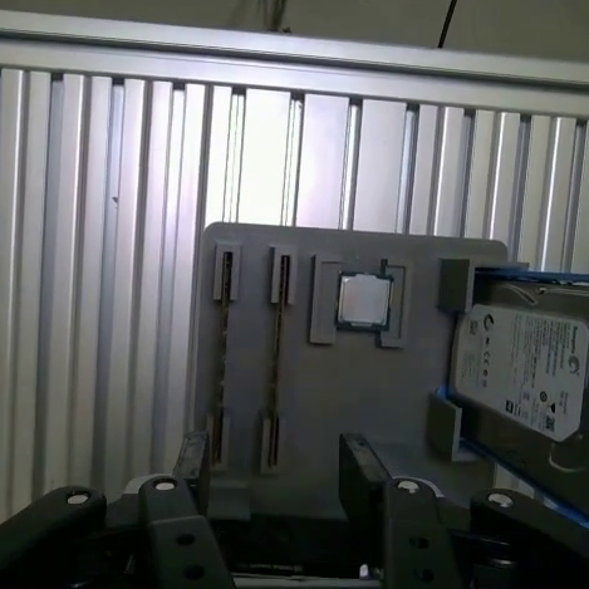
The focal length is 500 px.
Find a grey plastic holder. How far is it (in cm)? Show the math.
Pixel: (362, 382)
Edge pixels: (195, 367), (445, 382)
Size in the image = √((445 − 195)² + (382 − 367)²) = 250 px
Physical size ≈ 17.0 cm
Distance = focal length × physical size ÷ size in the image = 500 × 17.0 ÷ 250 = 34.0 cm
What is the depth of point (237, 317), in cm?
32.9
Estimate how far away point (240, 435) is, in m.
0.335
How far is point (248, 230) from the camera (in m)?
0.325
